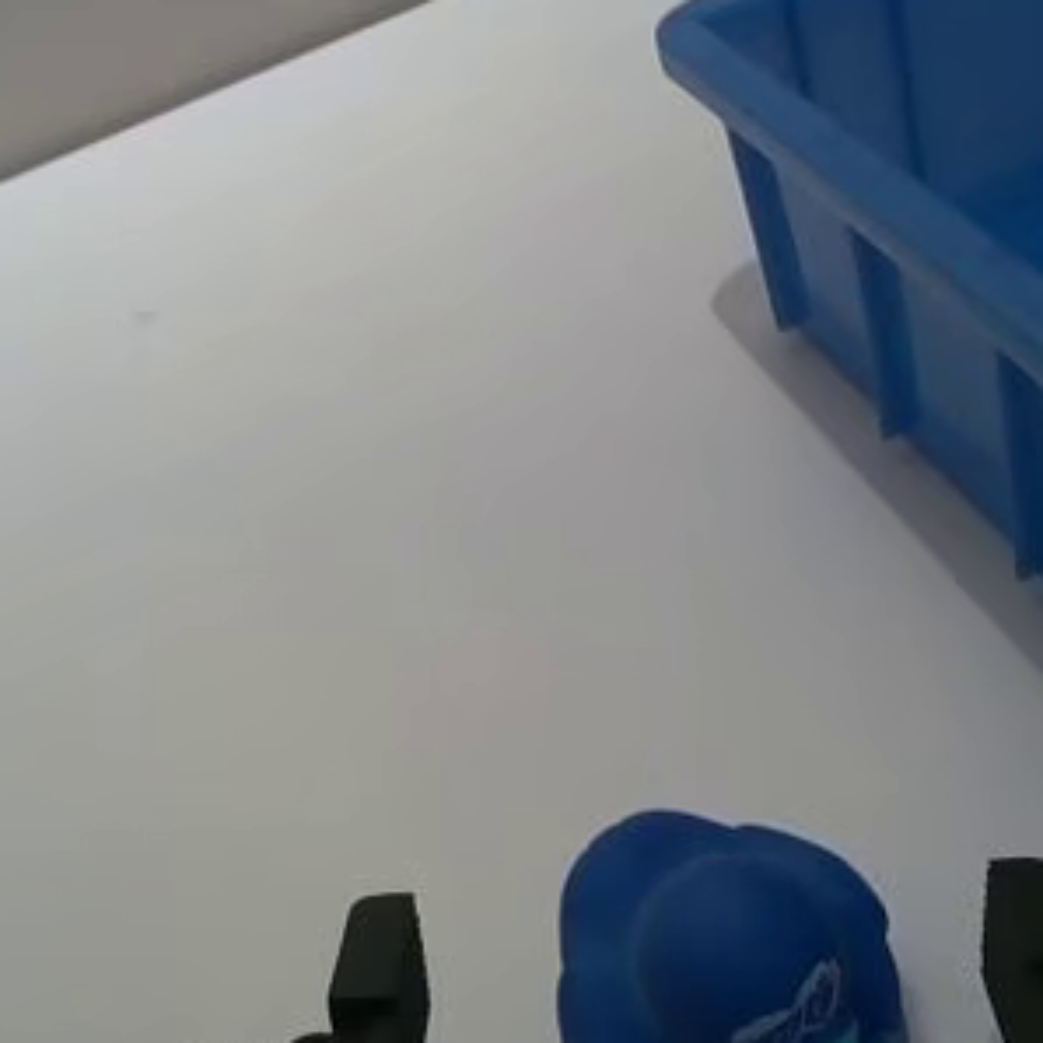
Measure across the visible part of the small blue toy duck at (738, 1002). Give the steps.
Actual span ≈ 4.3 cm
Endpoints: (558, 1002), (901, 1002)
Span in pixels = 901 - 558 = 343 px
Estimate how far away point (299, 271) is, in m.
0.354
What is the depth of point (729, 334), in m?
0.295
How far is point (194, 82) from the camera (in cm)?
47.5
